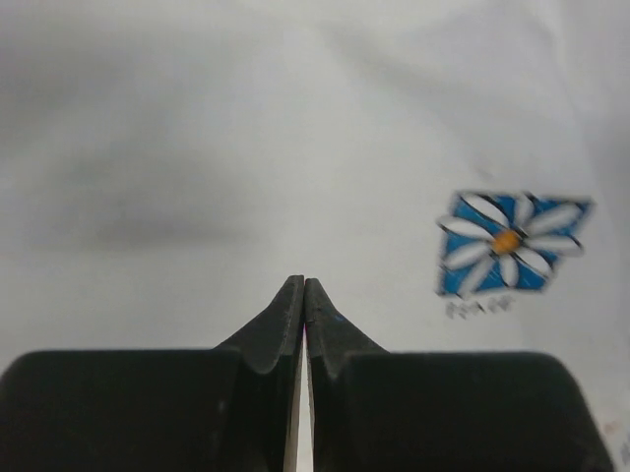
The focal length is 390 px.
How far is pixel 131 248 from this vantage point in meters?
0.183

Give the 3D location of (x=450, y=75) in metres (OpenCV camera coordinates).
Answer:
(0.073, -0.084, 0.196)

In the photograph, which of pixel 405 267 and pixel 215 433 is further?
pixel 405 267

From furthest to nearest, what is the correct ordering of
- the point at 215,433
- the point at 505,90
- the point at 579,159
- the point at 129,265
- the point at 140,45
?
the point at 579,159 > the point at 505,90 > the point at 129,265 > the point at 140,45 > the point at 215,433

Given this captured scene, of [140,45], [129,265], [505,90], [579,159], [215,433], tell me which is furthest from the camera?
[579,159]

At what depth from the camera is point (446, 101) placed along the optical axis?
20.0 cm

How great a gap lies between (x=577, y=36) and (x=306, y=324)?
0.226 metres

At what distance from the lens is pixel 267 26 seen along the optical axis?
0.167 m

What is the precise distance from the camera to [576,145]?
230mm

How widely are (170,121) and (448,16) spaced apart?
0.142 metres

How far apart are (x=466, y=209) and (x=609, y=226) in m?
0.118

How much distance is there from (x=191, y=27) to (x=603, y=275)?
0.307 m

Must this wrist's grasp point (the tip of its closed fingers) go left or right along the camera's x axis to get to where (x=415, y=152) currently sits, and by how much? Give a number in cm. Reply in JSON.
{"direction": "right", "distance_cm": 5.9}

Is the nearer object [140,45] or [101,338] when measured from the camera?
[140,45]

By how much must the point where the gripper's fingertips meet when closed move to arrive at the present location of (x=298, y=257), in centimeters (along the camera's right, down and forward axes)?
(-0.3, -0.9, 5.8)

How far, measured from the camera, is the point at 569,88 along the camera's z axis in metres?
0.216

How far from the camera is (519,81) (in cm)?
20.7

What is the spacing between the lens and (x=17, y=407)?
0.031 meters

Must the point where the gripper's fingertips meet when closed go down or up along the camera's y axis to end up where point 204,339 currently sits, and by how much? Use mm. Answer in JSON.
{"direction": "down", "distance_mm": 36}

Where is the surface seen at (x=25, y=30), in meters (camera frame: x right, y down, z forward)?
(-0.108, -0.080, 0.146)

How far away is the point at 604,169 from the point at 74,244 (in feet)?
1.007

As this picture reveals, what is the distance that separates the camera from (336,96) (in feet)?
0.605

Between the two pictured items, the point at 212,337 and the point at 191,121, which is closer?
the point at 191,121

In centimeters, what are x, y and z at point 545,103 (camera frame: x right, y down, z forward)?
(13.5, -7.7, 21.6)

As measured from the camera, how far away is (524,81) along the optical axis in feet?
0.681

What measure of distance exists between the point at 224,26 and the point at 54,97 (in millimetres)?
76

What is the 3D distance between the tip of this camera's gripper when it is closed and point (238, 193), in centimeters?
6.4
